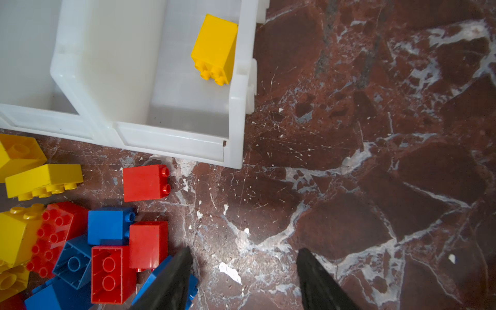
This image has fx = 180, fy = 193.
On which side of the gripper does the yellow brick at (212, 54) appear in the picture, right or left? Left
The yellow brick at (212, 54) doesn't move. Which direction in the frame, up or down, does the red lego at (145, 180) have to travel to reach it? Up
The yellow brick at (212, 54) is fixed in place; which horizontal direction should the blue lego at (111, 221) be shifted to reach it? Right
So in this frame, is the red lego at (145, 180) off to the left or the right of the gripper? Left
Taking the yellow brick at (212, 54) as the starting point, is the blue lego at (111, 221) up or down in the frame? Down
